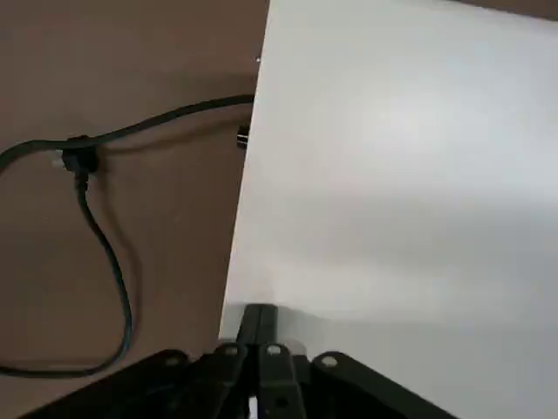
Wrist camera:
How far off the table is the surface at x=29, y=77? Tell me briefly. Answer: It's 0.0 centimeters up.
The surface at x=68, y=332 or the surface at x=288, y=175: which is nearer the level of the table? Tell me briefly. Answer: The surface at x=68, y=332 is lower.
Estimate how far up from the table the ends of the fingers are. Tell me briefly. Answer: I'd estimate 21.2 centimeters.
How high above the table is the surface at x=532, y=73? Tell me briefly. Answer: It's 21.1 centimeters up.
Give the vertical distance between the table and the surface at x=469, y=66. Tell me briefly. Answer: It's 21.1 centimeters up.
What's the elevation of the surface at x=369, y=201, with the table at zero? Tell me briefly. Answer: Its height is 21.2 centimeters.
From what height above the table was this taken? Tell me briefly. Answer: It's 35.6 centimeters up.
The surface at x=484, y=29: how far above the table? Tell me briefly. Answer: It's 21.1 centimeters up.
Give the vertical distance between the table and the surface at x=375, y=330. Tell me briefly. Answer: Its height is 21.3 centimeters.
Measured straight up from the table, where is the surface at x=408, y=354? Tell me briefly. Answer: Its height is 21.4 centimeters.
